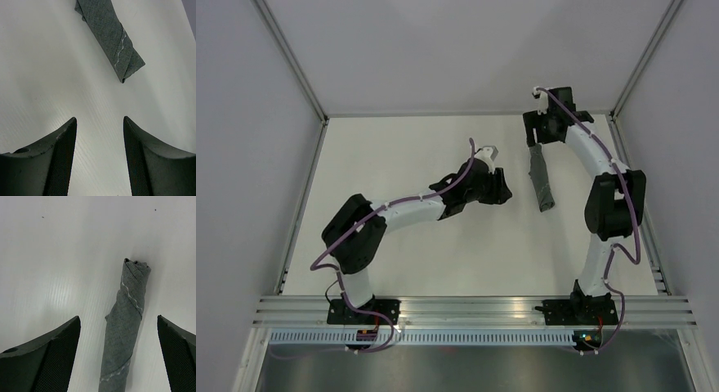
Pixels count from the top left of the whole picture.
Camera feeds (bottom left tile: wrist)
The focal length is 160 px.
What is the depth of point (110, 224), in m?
0.271
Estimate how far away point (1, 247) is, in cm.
27.4
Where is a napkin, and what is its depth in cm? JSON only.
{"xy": [126, 302], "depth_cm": 24.7}
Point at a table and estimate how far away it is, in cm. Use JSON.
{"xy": [51, 257], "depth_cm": 27.7}
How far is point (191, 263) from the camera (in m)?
0.281
